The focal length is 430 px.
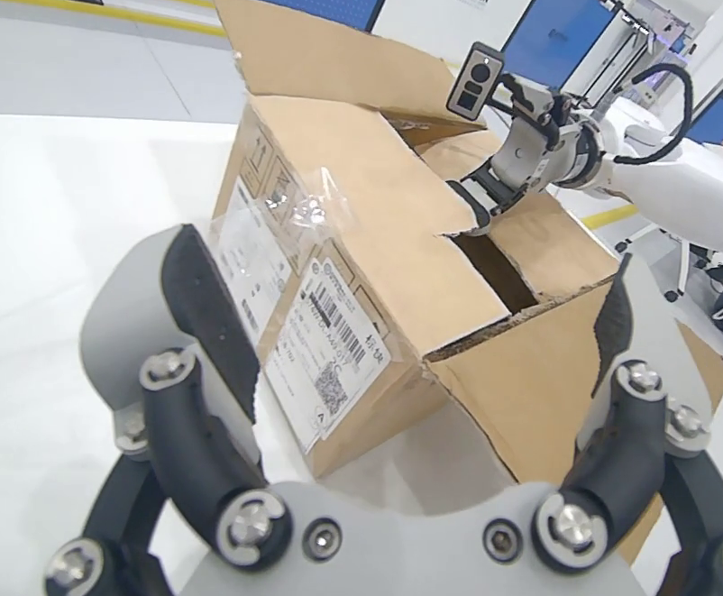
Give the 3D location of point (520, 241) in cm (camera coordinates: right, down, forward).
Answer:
(15.0, -5.3, 39.0)

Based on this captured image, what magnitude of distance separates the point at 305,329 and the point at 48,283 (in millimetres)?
204

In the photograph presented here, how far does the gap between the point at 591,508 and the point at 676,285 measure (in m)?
3.01

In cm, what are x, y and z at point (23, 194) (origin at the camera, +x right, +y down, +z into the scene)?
(-28.3, -8.7, 37.5)

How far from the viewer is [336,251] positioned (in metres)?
0.25

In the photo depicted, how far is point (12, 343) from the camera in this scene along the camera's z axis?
1.013ft

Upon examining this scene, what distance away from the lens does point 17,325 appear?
31.7 cm

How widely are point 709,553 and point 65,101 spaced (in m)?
1.73

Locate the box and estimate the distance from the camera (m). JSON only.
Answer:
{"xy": [366, 186], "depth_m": 0.289}

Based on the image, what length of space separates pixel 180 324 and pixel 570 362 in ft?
0.79

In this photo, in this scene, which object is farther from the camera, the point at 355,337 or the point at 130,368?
the point at 355,337

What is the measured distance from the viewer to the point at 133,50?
1647 mm

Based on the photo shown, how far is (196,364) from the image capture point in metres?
0.09

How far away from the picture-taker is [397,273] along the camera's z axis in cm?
25.1

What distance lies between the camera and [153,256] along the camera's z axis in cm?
9.8

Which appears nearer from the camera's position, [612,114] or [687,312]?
[612,114]

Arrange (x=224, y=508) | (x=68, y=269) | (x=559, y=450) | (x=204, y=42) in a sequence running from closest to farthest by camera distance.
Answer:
(x=224, y=508), (x=559, y=450), (x=68, y=269), (x=204, y=42)

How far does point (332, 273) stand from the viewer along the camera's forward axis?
10.26 inches
